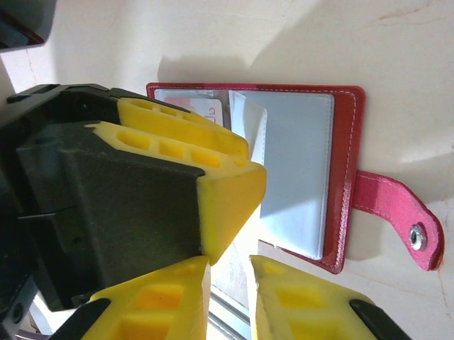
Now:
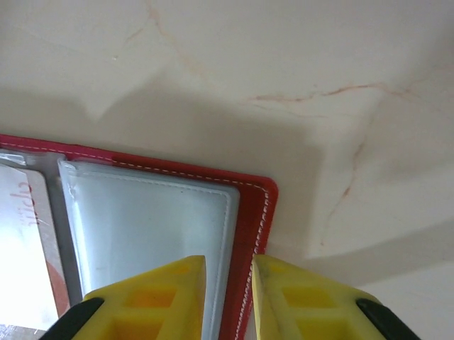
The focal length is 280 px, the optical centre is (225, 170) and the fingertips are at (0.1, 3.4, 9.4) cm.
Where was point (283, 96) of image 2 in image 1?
[402, 11]
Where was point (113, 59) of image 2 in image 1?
[282, 18]
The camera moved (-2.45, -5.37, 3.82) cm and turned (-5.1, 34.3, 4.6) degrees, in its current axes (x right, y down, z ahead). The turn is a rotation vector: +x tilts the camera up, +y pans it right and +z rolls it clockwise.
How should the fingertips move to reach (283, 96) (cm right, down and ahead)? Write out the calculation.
Match in image 1: (402, 11)
Lens distortion: small
With the camera's turn undone = (402, 11) rotated by (5.1, -34.3, -4.6) degrees = (207, -3)
Disparity in y = -3 − 96 = -99 px
Pixels from centre = -3 − 170 = -173 px
Depth = (focal length × move down − pixels from centre × move ahead) / disparity = (280 × (-5.37) − (-173) × 3.82) / (-99) = (-1503.6 − (-660.86)) / (-99) = -842.74 / (-99) = 8.5 cm
Right of the camera = (x − centre x) × depth / focal length = (283 − 225) × 8.5 / 280 = 1.8 cm
Down from the camera = (y − centre y) × depth / focal length = (96 − 170) × 8.5 / 280 = -2.2 cm
From the fingertips = (right, down, depth) − fingertips = (1.8, -2.2, 8.5) − (0.1, 3.4, 9.4) = (1.7, -5.6, -0.9) cm
Between the fingers? no
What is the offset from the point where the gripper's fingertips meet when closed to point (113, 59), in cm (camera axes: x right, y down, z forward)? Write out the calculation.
Match in image 1: (282, 18)
Lens distortion: small
With the camera's turn undone = (282, 18) rotated by (5.1, -34.3, -4.6) degrees = (90, -28)
Disparity in y = -28 − 59 = -87 px
Pixels from centre = -28 − 170 = -198 px
Depth = (focal length × move down − pixels from centre × move ahead) / disparity = (280 × (-5.37) − (-198) × 3.82) / (-87) = (-1503.6 − (-756.36)) / (-87) = -747.24 / (-87) = 8.6 cm
Right of the camera = (x − centre x) × depth / focal length = (113 − 225) × 8.6 / 280 = -3.4 cm
Down from the camera = (y − centre y) × depth / focal length = (59 − 170) × 8.6 / 280 = -3.4 cm
From the fingertips = (right, down, depth) − fingertips = (-3.4, -3.4, 8.6) − (0.1, 3.4, 9.4) = (-3.5, -6.8, -0.8) cm
Between the fingers? no
